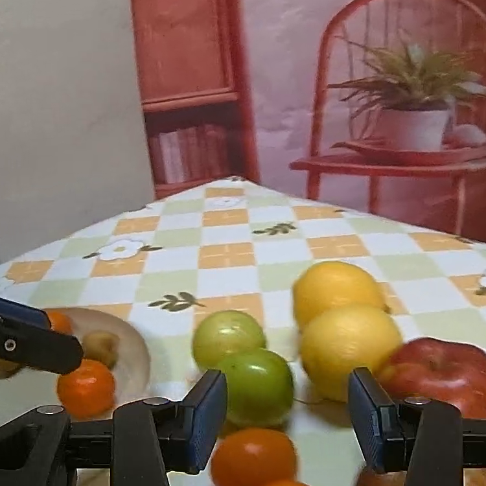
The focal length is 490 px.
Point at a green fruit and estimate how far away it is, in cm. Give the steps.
Pixel: (229, 332)
Edges: (192, 351), (257, 322)
Apparent size = √((257 - 192)² + (351 - 322)²) = 71 px
Real size ≈ 4.4 cm
Distance from the camera = focal length · real size / apparent size = 490 · 4.4 / 71 = 30.4 cm
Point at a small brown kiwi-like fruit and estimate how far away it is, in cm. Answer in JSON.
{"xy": [99, 343], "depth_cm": 30.5}
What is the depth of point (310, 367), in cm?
26.8
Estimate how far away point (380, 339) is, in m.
0.26
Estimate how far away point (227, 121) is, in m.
0.89
